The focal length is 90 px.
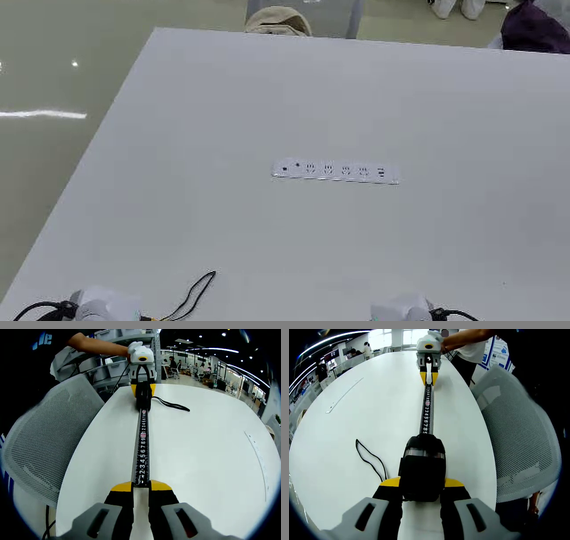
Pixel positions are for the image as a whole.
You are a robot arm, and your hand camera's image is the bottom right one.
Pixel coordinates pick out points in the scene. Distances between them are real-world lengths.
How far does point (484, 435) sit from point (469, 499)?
201 millimetres

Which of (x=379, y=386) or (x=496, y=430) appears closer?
(x=496, y=430)

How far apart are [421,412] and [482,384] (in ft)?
1.078

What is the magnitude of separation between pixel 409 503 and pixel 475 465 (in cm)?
14.9

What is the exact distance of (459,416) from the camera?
0.239 metres

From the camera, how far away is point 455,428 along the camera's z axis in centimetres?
21.6

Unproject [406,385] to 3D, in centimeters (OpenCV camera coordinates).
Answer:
(-7.4, -19.5, 30.9)

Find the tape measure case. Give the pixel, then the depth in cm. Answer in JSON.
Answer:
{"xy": [421, 461], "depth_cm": 8.3}

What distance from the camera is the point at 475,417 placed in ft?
0.812

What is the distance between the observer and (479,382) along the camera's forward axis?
0.317m

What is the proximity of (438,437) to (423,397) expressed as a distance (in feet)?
0.482

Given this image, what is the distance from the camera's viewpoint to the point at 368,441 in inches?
6.90

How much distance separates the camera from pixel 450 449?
184 millimetres

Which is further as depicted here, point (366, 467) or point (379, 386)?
point (379, 386)

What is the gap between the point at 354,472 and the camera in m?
0.135

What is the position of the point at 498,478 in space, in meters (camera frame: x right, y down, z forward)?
(0.187, 0.106, 0.166)

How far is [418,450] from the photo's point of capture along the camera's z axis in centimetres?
8.7

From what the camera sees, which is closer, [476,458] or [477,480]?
[477,480]
